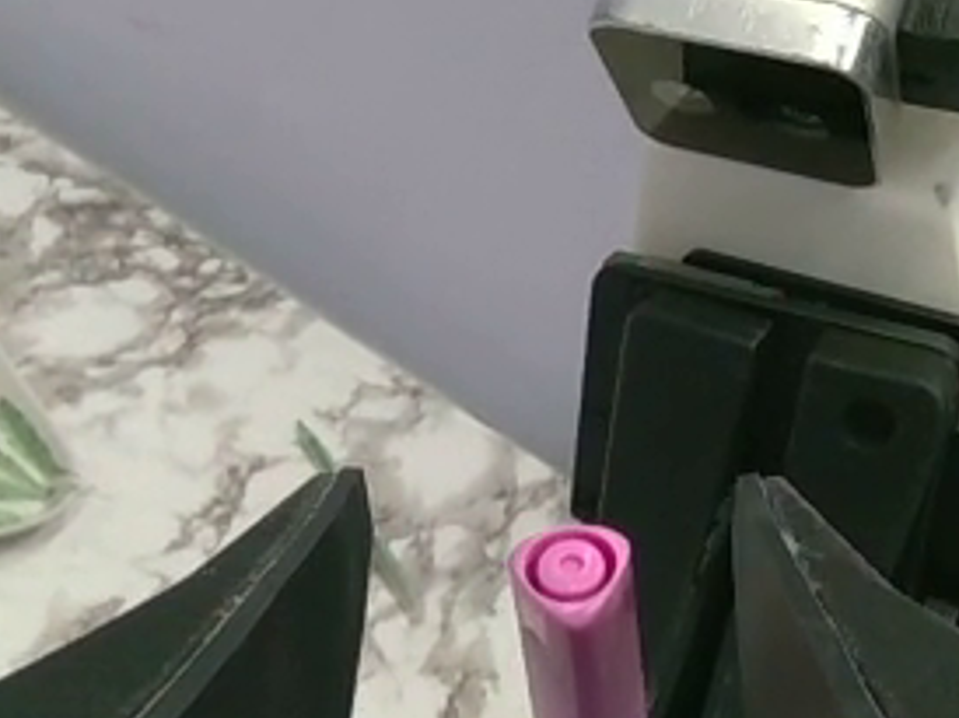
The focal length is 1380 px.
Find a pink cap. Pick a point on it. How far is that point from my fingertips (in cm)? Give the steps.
Where the fingertips would meet: at (549, 505), depth: about 14.9 cm
Pink cap: at (579, 649), depth: about 13.8 cm
Ahead = object depth - fingertip depth = 13.8 - 14.9 = -1.1 cm
Right of the fingertips: about 0.3 cm
Down from the fingertips: about 1.3 cm
Total distance = sqrt(ahead^2 + right^2 + down^2) = sqrt((-1.1)^2 + 0.3^2 + 1.3^2) = 1.7 cm
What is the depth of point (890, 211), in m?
0.215
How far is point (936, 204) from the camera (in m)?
0.212
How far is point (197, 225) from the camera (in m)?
0.946
